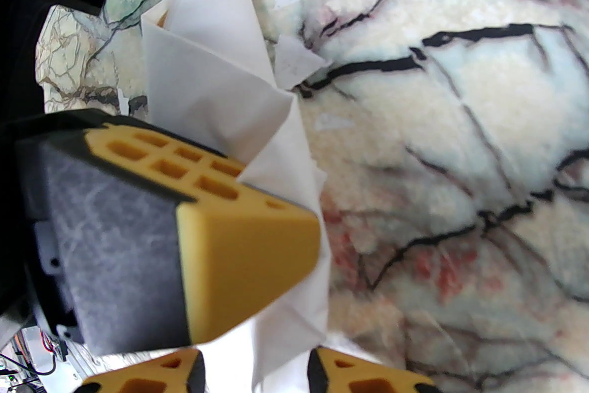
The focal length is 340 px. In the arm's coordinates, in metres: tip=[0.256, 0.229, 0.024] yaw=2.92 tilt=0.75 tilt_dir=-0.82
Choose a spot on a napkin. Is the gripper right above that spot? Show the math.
Napkin: at (247, 382)
Spot straight below the gripper: (293, 318)
Gap right in the image ≈ -0.029 m
Gap up in the image ≈ -0.051 m
Image right, in the arm's axes = (cos(yaw), sin(yaw)) = (cos(2.92), sin(2.92)) = (-0.976, 0.220)
Image up, in the arm's axes = (-sin(yaw), cos(yaw)) = (-0.220, -0.976)
Move = gap right × image right + gap up × image up = -0.029 × (-0.976, 0.220) + (-0.051) × (-0.220, -0.976) = (0.040, 0.043) m
Target = tip + move = (0.256, 0.229) + (0.040, 0.043) = (0.296, 0.272) m
Distance to move = √(0.040² + 0.043²) = 0.059 m
Lined up (within 0.02 m)? 0.059 ≥ 0.02, so no
